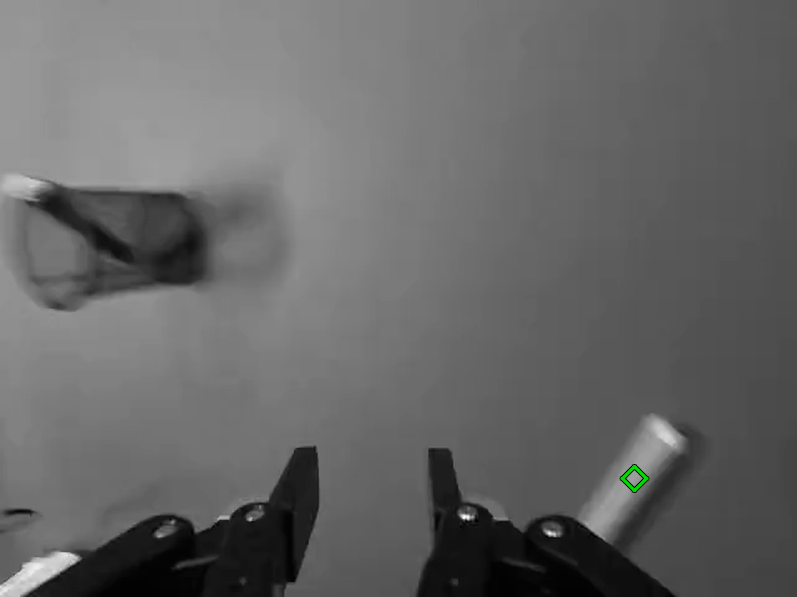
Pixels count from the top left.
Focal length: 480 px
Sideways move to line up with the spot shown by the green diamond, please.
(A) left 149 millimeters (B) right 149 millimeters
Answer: (B)
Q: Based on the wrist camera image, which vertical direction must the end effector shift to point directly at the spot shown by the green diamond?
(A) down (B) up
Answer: (A)
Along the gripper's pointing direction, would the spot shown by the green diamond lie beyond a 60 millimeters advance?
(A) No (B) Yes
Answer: (B)
